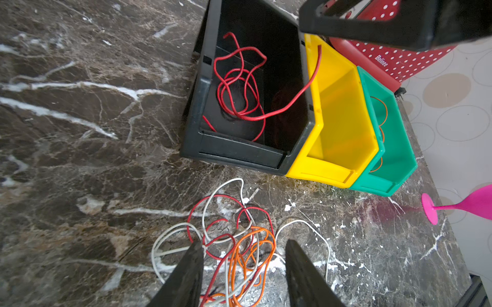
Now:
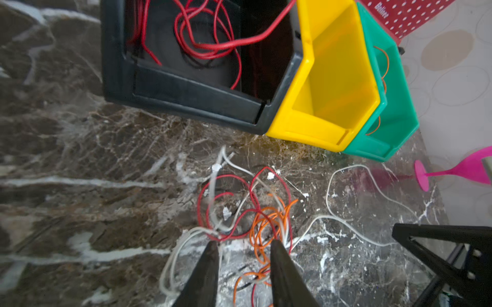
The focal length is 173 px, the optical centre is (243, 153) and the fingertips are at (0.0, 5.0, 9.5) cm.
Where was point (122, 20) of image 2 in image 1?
[201, 112]
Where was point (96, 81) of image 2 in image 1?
[166, 138]
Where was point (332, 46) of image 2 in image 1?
[337, 99]
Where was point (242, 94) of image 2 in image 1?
[269, 147]
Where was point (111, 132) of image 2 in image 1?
[175, 175]
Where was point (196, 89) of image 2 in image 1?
[237, 146]
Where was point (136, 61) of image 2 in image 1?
[203, 132]
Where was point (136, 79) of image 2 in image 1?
[201, 142]
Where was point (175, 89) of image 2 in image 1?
[224, 147]
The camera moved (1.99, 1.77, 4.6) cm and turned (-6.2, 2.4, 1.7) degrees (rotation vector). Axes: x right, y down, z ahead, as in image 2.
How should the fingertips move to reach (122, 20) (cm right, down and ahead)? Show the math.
Same point in image 1: (201, 112)
Lens distortion: small
Corrected for the turn = (201, 112) rotated by (6.2, -2.4, -1.7) degrees = (190, 92)
Parallax in y = 92 - 20 = 72 px
Pixels from centre = 92 - 153 = -61 px
Depth = (focal length · move down - pixels from centre · move ahead) / parallax = (173 · 1.77 - (-61) · 4.6) / 72 = (306.21 - (-280.6)) / 72 = 586.81 / 72 = 8.2 cm
Right of the camera ≈ -5.8 cm
Down from the camera ≈ -5.9 cm
From the fingertips = (right, down, depth) - fingertips = (-5.8, -5.9, 8.2) - (0.0, 5.0, 9.5) = (-5.8, -10.9, -1.3) cm
Would the fingertips close on that exact spot? no
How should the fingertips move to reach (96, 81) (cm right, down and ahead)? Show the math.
Same point in image 1: (166, 138)
Lens distortion: small
Corrected for the turn = (166, 138) rotated by (6.2, -2.4, -1.7) degrees = (155, 121)
Parallax in x = 155 - 96 = 59 px
Pixels from centre = 155 - 243 = -88 px
Depth = (focal length · move right - pixels from centre · move ahead) / parallax = (173 · 1.99 - (-88) · 4.6) / 59 = (344.27 - (-404.8)) / 59 = 749.07 / 59 = 12.7 cm
Right of the camera ≈ -10.9 cm
Down from the camera ≈ -4.9 cm
From the fingertips = (right, down, depth) - fingertips = (-10.9, -4.9, 12.7) - (0.0, 5.0, 9.5) = (-10.9, -9.9, 3.2) cm
Would the fingertips close on that exact spot? no
